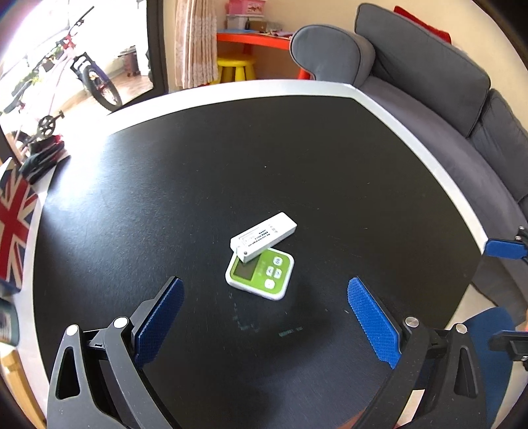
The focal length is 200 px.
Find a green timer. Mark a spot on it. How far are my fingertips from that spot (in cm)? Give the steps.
Where the fingertips would meet: pixel (266, 277), depth ~ 13.1 cm
Green timer: pixel (264, 276), depth ~ 15.0 cm
Ahead = object depth - fingertip depth = 15.0 - 13.1 = 1.9 cm
Right of the fingertips ~ -0.1 cm
Down from the fingertips ~ 0.5 cm
Distance = sqrt(ahead**2 + right**2 + down**2) = sqrt(1.9**2 + (-0.1)**2 + 0.5**2) = 2.0 cm
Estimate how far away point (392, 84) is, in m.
0.688
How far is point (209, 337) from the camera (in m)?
0.128
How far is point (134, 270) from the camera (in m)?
0.145
